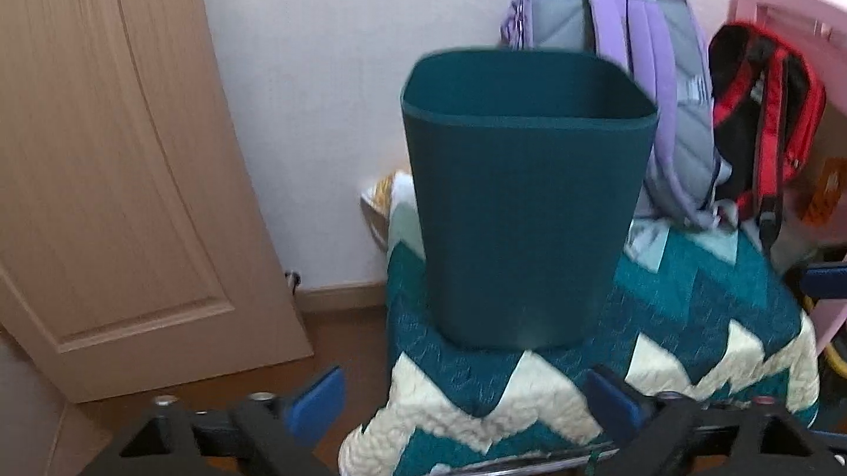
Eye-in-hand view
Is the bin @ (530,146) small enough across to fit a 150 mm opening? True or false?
False
